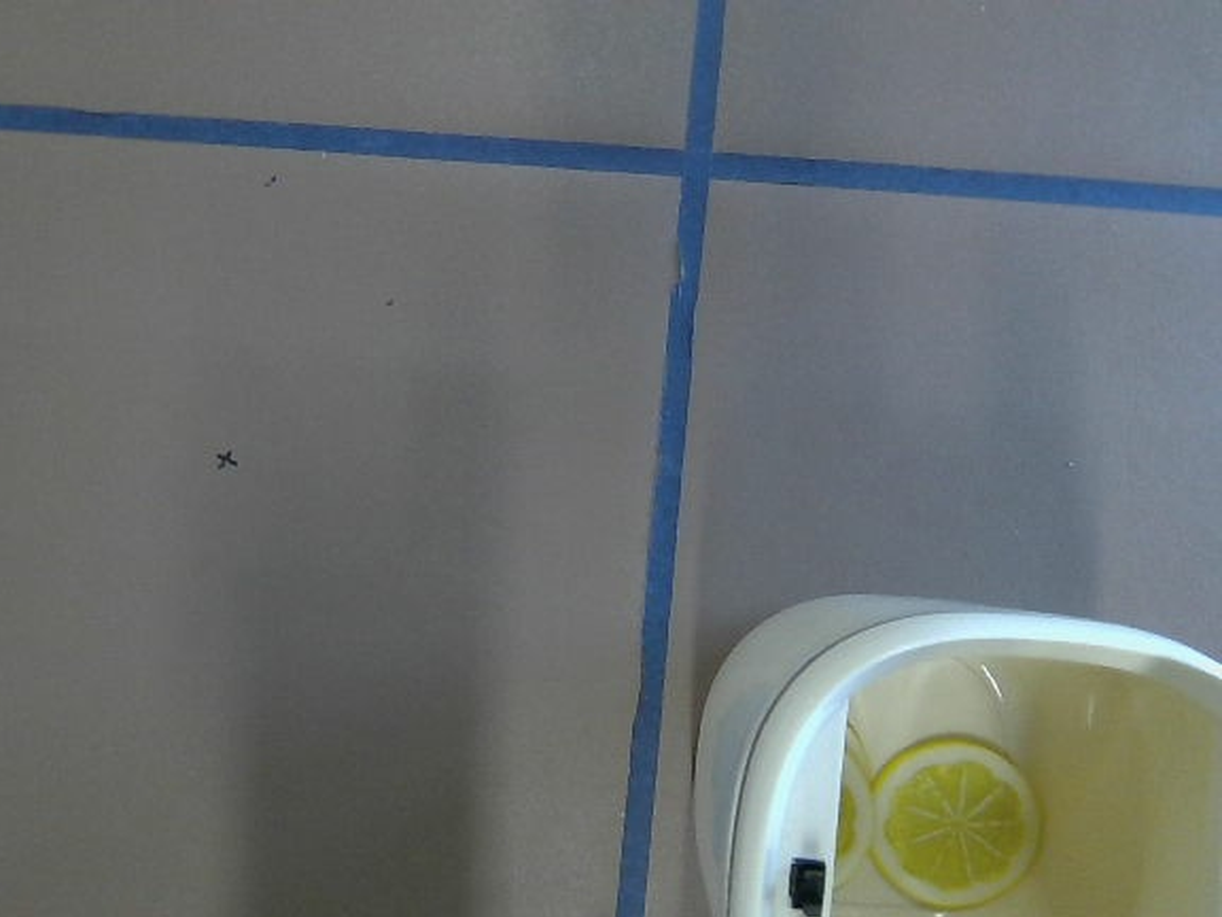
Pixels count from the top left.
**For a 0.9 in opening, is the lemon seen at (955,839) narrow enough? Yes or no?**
no

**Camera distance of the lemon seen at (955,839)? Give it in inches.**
13.9

